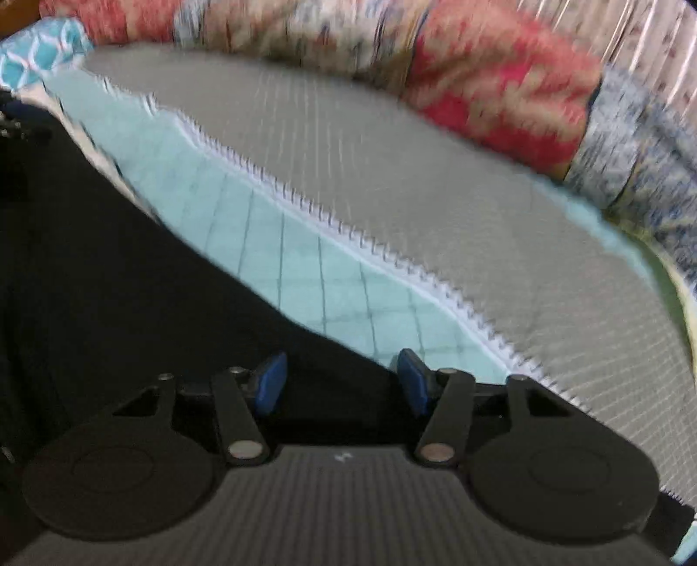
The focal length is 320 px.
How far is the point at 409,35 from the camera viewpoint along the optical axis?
0.329 metres

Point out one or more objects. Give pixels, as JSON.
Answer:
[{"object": "black pants", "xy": [131, 283]}]

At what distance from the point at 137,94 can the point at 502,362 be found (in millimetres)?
491

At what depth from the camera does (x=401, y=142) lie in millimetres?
310

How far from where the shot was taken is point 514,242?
24.9 centimetres

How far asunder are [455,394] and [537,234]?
0.249 m

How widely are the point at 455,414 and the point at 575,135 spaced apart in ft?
1.278

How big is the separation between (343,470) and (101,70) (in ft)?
2.232

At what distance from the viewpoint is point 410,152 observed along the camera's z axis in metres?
0.302

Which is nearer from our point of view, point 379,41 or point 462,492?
point 462,492

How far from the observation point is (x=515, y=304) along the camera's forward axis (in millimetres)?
208

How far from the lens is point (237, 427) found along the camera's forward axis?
0.207 feet

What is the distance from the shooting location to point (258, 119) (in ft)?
0.967

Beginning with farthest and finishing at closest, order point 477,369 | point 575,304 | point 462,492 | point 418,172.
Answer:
1. point 418,172
2. point 575,304
3. point 477,369
4. point 462,492

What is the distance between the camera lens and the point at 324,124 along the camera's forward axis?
1.009ft

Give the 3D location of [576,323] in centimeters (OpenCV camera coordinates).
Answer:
(18.8, 3.6, 21.1)

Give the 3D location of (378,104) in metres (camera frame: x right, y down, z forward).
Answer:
(0.044, -0.213, 0.355)

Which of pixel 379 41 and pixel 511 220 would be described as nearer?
pixel 511 220
